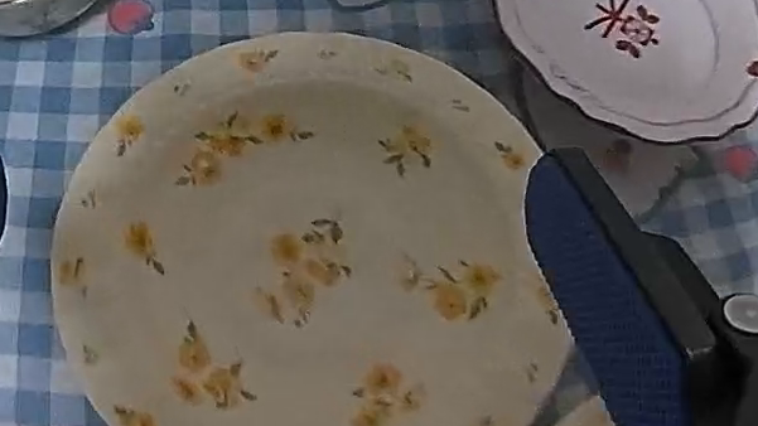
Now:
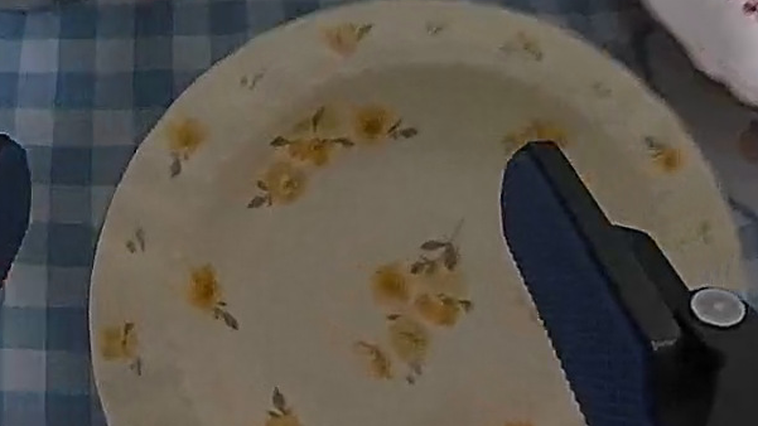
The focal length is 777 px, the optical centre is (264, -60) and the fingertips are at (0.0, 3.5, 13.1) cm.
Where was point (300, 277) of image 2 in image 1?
[214, 239]
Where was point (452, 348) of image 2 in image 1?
[332, 302]
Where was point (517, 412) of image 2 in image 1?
[383, 356]
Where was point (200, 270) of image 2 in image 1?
[136, 225]
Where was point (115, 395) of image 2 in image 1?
[66, 312]
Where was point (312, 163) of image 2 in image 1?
[227, 154]
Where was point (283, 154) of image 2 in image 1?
[204, 145]
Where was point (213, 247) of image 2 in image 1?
[147, 211]
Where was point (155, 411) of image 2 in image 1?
[95, 324]
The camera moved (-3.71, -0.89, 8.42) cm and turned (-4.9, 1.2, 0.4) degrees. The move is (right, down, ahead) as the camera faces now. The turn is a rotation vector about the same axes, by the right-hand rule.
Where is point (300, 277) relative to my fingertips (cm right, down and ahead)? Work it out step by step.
In image 1: (214, 239)
Lens distortion: significant, but it mostly cancels in the depth
Corrected for the turn = (214, 239) rotated by (4.9, -1.2, -0.4) degrees = (201, 166)
Parallax in y = 166 - 277 = -111 px
Pixels from centre = 166 - (-60) = 226 px
Depth = (focal length × move down - pixels from centre × move ahead) / parallax = (777 × (-0.89) - 226 × 8.42) / (-111) = (-691.53 - 1902.92) / (-111) = -2594.45 / (-111) = 23.4 cm
Right of the camera ≈ 1.2 cm
Down from the camera ≈ 10.9 cm
Offset = (right, down, depth) - fingertips = (1.2, 10.9, 23.4) - (0.0, 3.5, 13.1) = (1.2, 7.4, 10.3) cm
Between the fingers? no
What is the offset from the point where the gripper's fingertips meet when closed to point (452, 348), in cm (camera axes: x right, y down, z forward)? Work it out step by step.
In image 1: (332, 302)
Lens distortion: too large to triangulate
Depth by eye ≈ 21.8 cm
Right of the camera ≈ 6.0 cm
Down from the camera ≈ 13.0 cm
Offset = (right, down, depth) - fingertips = (6.0, 13.0, 21.8) - (0.0, 3.5, 13.1) = (6.0, 9.5, 8.7) cm
Between the fingers? no
